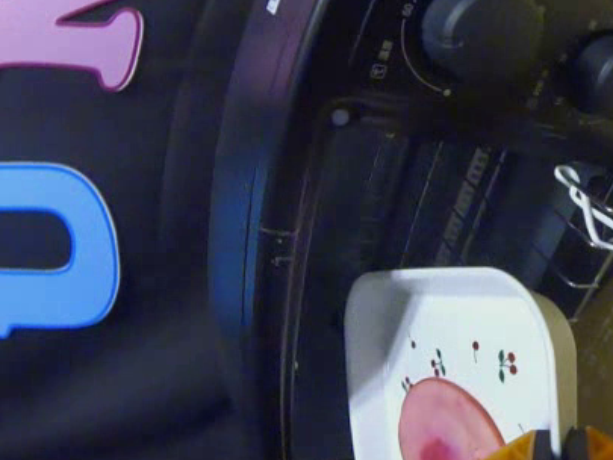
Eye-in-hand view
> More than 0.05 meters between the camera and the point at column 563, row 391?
Yes.
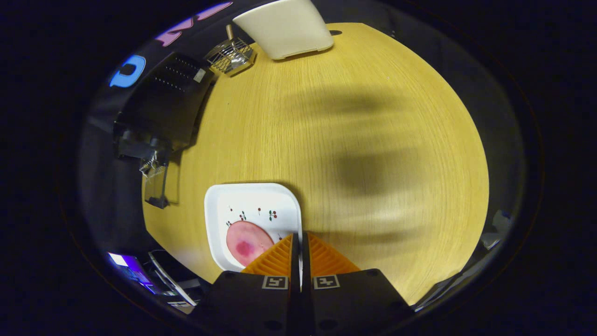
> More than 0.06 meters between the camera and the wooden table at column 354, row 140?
Yes.
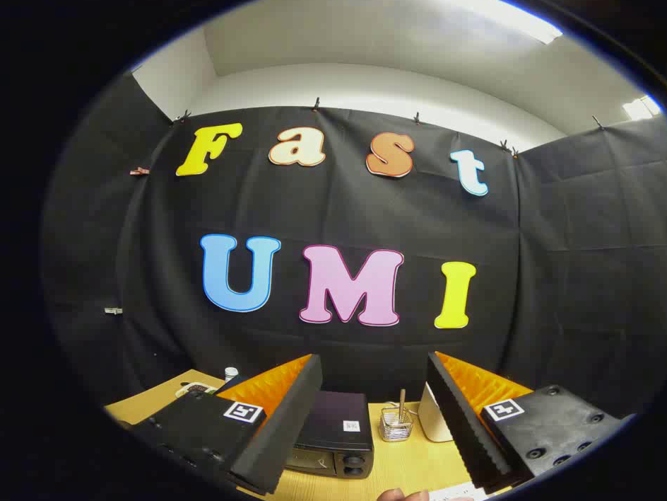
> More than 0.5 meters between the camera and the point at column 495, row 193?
Yes.
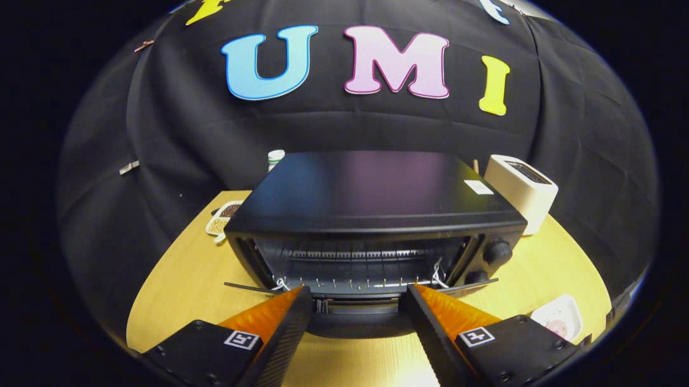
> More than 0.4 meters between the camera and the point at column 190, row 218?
Yes.
